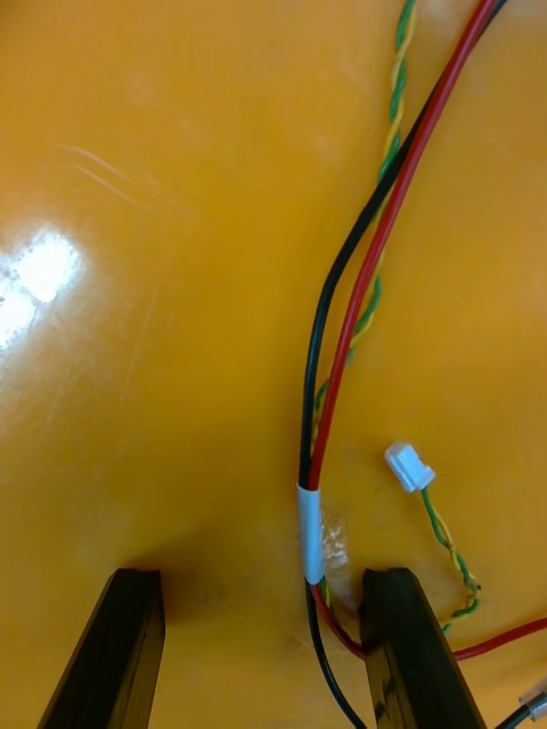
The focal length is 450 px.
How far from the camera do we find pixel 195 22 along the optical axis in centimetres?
6.3

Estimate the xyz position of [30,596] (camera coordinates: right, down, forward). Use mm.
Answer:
(-55, 55, 105)

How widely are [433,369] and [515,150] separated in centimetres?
3.8

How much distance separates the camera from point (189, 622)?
0.107 metres

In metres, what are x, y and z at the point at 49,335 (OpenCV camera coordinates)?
(-0.039, -0.005, 0.081)

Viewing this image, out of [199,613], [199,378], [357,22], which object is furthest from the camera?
[199,613]

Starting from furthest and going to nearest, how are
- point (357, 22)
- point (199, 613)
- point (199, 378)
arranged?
point (199, 613)
point (199, 378)
point (357, 22)

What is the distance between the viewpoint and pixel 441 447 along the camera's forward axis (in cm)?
8.8

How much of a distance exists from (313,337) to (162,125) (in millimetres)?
42

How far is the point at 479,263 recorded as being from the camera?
75 millimetres

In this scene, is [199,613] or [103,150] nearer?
[103,150]

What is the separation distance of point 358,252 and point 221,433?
0.042 m

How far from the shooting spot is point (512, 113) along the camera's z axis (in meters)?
0.067

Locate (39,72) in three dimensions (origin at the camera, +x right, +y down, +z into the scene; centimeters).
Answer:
(-3.3, -4.3, 6.6)

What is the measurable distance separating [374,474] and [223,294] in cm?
4.7

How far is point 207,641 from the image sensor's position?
10.9cm

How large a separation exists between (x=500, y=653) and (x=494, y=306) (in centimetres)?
8.9

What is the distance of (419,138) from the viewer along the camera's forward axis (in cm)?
6.8

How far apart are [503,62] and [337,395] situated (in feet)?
0.189

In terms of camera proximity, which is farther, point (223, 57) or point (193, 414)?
point (193, 414)

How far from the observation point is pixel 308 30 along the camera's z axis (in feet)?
0.209

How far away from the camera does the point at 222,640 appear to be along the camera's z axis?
0.358 feet

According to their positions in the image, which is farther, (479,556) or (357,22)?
(479,556)
